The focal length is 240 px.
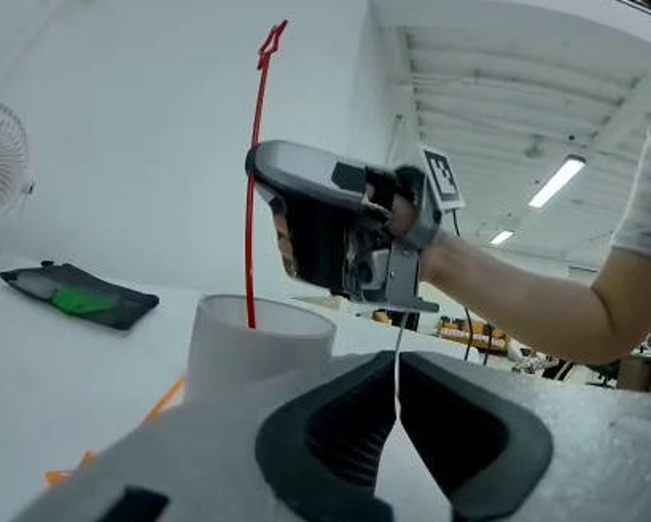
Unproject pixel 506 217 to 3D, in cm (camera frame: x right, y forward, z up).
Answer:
(300.0, 321.1, 71.0)

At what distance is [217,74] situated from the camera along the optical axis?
0.531m

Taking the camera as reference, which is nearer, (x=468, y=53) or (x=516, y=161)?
(x=468, y=53)

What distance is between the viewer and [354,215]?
177mm

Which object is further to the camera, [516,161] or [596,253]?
[596,253]

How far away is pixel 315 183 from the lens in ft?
0.491

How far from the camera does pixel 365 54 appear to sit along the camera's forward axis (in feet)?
3.581

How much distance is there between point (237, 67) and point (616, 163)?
3.174 m

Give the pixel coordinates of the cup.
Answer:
[261,330]

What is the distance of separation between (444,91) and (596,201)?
8.519ft

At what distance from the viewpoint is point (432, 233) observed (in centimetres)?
17.1

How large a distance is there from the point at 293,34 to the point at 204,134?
50.2cm

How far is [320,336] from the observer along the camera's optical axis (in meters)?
0.122

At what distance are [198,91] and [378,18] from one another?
128.5 cm

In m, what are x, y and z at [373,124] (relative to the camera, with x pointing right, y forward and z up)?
(0.288, 1.477, 0.935)

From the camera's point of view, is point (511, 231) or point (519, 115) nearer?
point (519, 115)

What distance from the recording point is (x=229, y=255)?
0.752 m

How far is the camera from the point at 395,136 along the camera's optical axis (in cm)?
189.5
